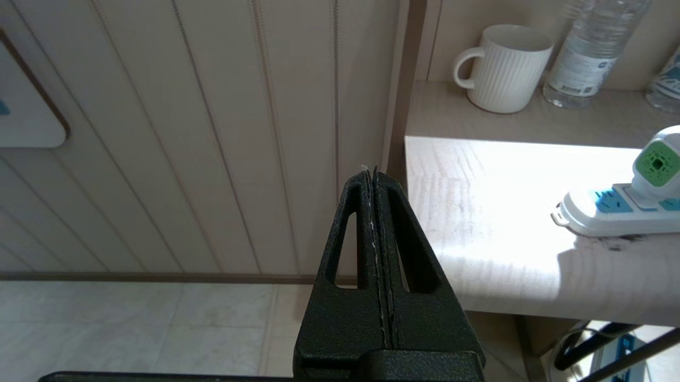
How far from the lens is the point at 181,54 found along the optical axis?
1.894ft

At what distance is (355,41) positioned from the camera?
0.551 metres

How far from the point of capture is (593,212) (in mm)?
343

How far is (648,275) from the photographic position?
331mm

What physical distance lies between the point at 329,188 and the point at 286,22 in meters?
0.366

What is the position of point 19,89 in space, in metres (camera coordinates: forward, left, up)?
(0.627, 0.583, 0.198)

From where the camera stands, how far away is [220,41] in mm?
559

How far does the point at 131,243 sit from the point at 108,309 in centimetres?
26.6

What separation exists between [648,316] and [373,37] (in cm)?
49.4

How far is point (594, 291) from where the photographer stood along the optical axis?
1.088 feet

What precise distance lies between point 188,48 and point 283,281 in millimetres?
744

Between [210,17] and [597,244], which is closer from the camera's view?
[597,244]

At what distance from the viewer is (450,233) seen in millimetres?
359

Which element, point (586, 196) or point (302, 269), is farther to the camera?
point (302, 269)

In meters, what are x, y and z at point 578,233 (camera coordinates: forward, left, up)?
(0.359, -0.248, -0.037)

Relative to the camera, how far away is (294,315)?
1039mm

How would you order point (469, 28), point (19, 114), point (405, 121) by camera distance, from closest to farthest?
point (405, 121)
point (469, 28)
point (19, 114)

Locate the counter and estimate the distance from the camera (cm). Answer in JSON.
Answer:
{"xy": [478, 213], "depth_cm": 37.6}
